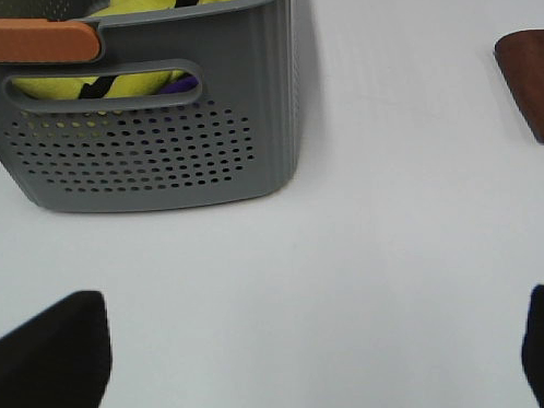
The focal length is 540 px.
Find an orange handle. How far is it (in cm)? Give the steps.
Pixel: (34, 41)
Opposite edges: (33, 63), (34, 19)
Apparent size = sqrt((34 - 33)**2 + (63 - 19)**2) = 44 px
Real size ~ 2.3 cm
Depth = focal length * real size / apparent size = 540 * 2.3 / 44 = 28.2 cm
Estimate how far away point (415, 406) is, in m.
0.338
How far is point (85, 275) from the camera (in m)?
0.402
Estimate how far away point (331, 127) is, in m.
0.493
